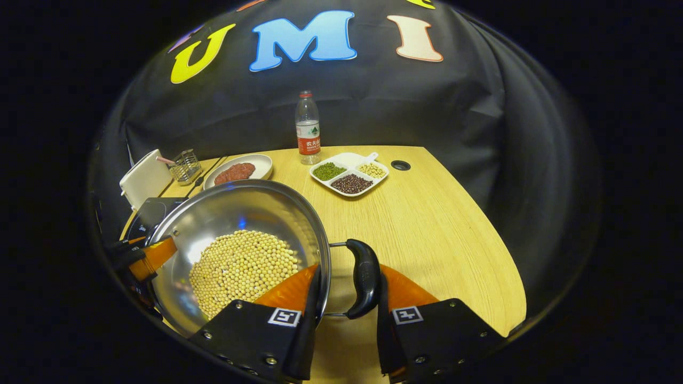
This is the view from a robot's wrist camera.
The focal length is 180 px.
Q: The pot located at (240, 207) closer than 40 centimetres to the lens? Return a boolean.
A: True
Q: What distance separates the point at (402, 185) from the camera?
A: 37.3 centimetres
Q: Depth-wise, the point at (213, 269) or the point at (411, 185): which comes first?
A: The point at (213, 269)
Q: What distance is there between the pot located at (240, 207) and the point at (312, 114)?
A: 30.2 centimetres
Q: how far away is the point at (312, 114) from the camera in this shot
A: 37.8 centimetres
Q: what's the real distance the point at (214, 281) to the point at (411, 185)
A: 42.9 centimetres
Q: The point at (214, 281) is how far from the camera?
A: 15.3 centimetres
